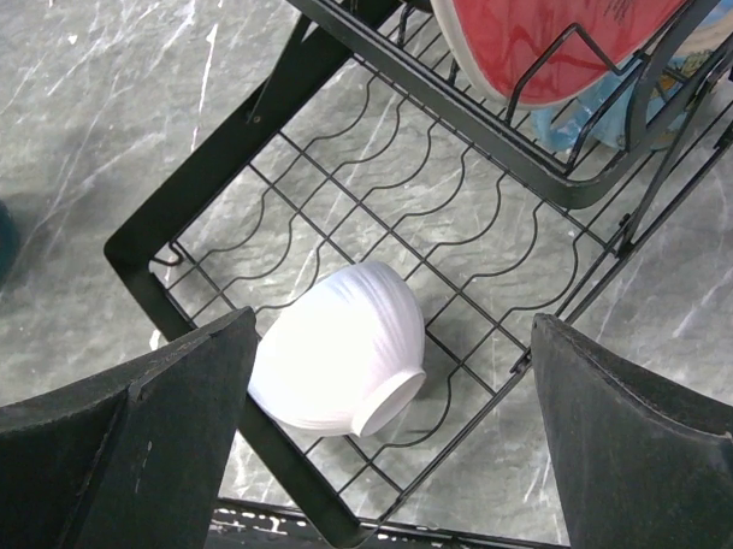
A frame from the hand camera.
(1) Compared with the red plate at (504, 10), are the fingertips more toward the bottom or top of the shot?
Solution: bottom
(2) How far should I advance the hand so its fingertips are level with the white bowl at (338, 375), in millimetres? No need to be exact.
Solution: 53 mm
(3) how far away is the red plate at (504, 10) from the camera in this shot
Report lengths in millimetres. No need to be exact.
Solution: 115 mm
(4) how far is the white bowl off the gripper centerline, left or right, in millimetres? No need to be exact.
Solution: 33 mm to the left
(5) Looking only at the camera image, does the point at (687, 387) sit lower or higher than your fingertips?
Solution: lower
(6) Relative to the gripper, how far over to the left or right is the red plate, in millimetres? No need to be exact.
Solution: 27 mm to the right
